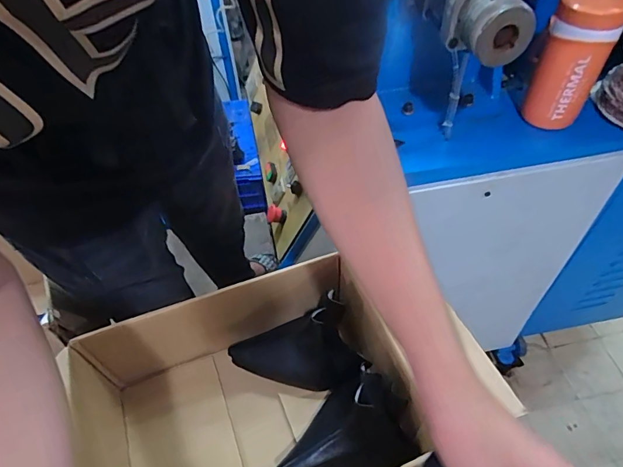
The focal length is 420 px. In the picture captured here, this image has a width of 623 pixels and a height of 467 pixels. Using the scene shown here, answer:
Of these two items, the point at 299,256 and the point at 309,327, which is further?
the point at 299,256

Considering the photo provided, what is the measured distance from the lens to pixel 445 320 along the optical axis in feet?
1.002

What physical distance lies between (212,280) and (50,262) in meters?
0.763

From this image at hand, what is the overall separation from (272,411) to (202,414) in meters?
0.109

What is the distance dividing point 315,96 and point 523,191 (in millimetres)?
787

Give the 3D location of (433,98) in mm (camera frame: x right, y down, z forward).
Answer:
(236, -251, 836)

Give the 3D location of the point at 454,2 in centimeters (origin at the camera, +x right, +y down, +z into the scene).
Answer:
(20.7, -32.8, 64.7)

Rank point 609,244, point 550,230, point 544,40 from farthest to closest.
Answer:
point 609,244, point 550,230, point 544,40

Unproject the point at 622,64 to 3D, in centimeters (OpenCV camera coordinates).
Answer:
(59.2, -31.5, 82.8)

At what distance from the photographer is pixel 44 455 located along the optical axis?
26.9 centimetres

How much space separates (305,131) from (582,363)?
63.54 inches

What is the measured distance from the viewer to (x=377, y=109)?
0.362 meters

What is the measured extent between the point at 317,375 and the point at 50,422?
0.417 m

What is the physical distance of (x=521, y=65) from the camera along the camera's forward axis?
92.7 cm

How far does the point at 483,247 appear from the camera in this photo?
107.3 cm

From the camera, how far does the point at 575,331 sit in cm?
156.2

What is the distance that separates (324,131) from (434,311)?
17.0 centimetres

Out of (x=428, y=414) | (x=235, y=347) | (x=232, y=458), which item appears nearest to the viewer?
(x=428, y=414)

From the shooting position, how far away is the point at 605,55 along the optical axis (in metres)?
0.756

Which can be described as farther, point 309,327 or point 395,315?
point 309,327

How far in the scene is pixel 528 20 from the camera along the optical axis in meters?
0.593

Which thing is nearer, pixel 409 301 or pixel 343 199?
pixel 409 301

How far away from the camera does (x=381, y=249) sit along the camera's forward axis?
338 mm
